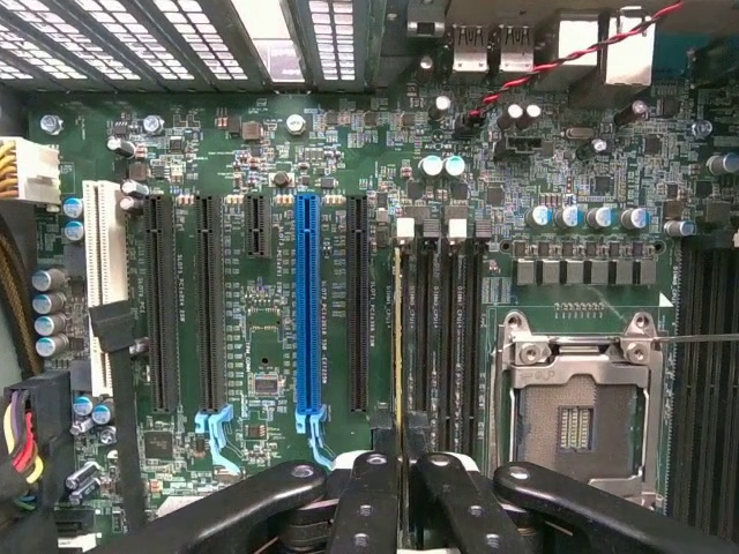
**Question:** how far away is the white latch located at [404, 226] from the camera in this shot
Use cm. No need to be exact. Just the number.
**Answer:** 17

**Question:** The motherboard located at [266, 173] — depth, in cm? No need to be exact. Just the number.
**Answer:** 19

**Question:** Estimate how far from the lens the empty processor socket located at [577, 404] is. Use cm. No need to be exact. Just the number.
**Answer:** 19

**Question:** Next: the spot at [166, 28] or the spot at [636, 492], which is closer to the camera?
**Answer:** spot at [166, 28]

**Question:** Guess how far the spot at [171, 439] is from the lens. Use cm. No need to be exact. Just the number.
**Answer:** 19

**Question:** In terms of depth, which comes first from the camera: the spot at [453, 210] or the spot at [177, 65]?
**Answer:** spot at [177, 65]

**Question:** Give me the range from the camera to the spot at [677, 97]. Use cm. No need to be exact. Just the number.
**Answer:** 19

